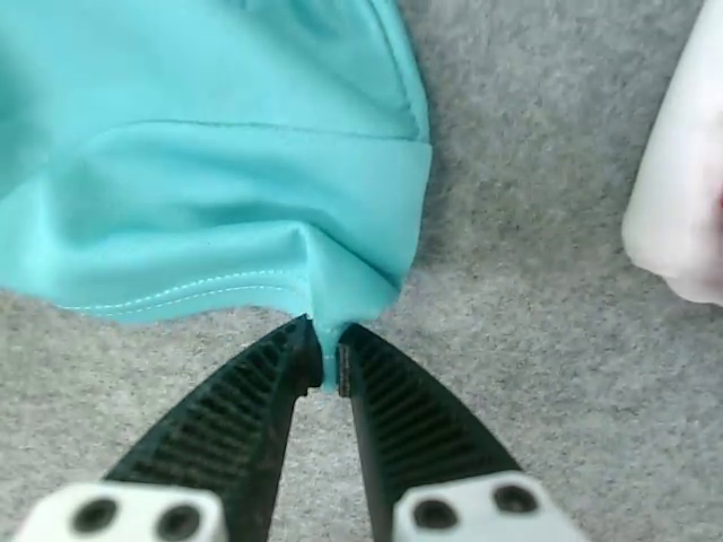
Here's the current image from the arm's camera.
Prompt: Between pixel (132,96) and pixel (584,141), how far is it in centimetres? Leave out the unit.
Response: 11.0

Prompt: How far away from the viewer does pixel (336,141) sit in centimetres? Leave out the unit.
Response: 12.3

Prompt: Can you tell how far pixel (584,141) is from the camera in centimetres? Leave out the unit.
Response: 12.7

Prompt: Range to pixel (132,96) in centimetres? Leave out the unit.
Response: 12.3

